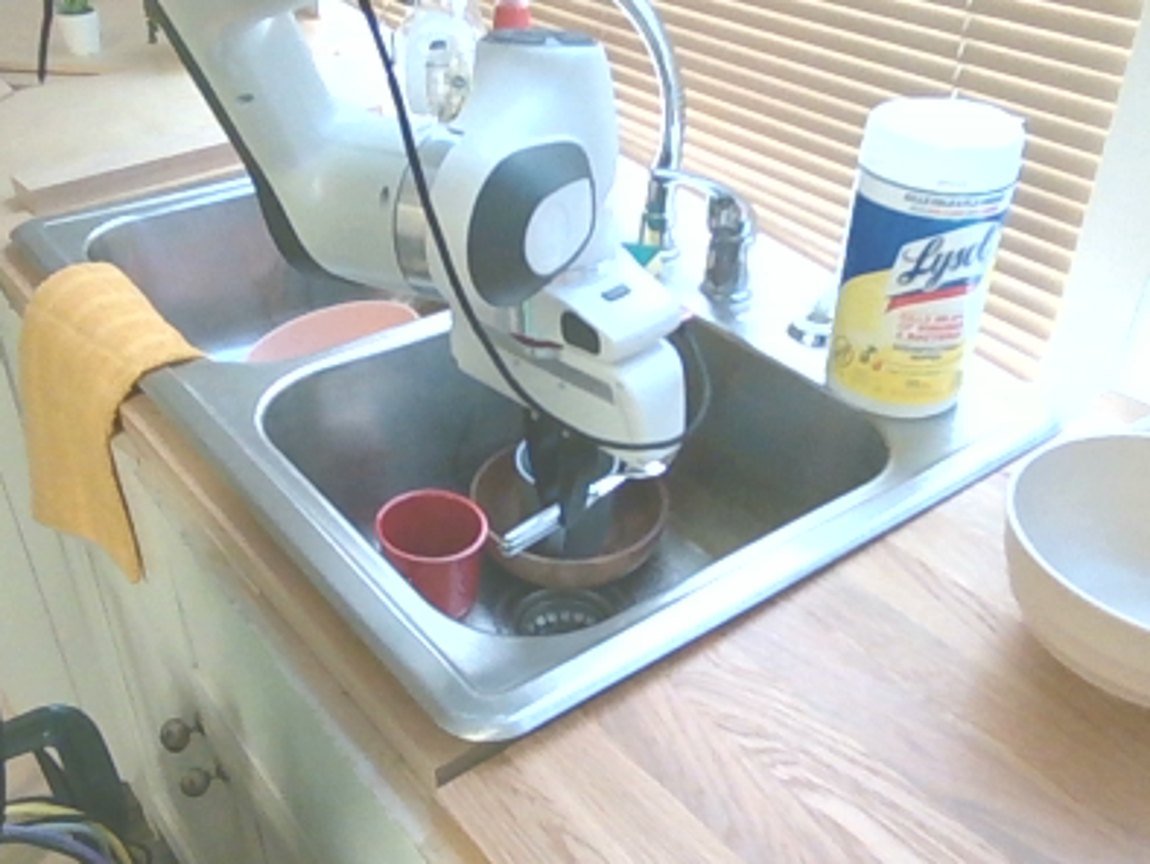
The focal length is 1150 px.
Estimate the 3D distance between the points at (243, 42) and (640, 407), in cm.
30.0
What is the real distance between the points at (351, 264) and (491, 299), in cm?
8.6
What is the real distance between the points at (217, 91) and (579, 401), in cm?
29.2
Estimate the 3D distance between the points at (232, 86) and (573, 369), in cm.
27.5
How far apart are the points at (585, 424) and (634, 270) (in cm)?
10.4
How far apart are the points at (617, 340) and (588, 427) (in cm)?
9.0
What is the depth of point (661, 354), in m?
0.70
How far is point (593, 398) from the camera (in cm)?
73.0
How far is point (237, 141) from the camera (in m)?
0.60
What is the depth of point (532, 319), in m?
0.70
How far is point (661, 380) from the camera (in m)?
0.70
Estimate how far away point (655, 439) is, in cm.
71.4
